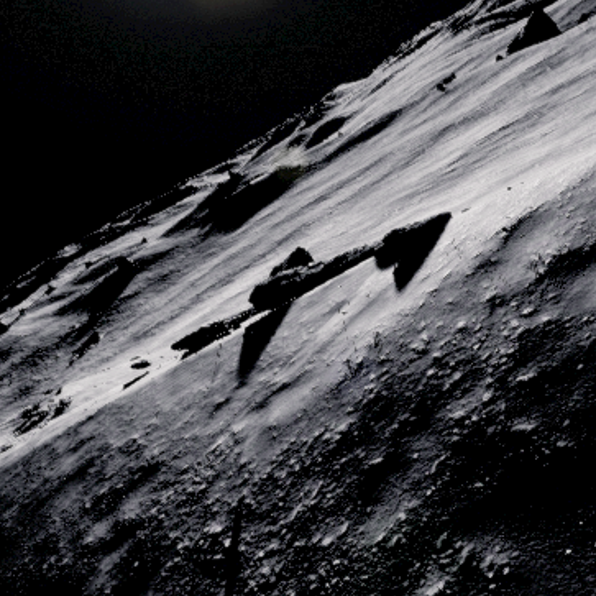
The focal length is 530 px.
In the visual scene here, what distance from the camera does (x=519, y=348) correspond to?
13.1ft

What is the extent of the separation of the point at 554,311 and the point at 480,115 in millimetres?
72726

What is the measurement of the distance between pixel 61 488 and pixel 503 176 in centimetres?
3323

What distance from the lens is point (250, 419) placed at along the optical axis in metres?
6.68

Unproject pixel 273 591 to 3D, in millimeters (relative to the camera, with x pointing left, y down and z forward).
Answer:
(171, 2134, 4063)

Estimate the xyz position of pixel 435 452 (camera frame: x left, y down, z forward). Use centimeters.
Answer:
(-100, 110, 386)

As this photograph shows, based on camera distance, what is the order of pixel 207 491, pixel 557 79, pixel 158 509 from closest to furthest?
pixel 207 491 → pixel 158 509 → pixel 557 79

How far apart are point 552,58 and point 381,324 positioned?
8598cm

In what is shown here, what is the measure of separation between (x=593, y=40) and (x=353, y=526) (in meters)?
84.5

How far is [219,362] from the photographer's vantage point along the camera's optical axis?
9.30 metres

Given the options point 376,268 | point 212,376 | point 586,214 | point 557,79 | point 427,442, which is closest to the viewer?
point 427,442

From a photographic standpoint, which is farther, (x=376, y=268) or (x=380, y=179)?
(x=380, y=179)

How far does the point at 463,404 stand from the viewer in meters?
4.00

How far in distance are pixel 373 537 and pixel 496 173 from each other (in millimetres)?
38119

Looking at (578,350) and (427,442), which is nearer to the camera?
(578,350)

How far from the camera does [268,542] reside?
4.51 metres

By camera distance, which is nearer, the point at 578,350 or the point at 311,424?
the point at 578,350

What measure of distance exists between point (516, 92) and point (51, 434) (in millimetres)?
72480

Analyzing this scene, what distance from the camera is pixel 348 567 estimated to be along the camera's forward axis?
12.2 ft

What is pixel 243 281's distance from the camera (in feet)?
204

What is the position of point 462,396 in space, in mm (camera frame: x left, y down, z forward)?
(-1266, 744, 4069)

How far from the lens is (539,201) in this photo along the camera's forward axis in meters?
5.33

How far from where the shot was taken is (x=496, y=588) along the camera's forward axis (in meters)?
2.91
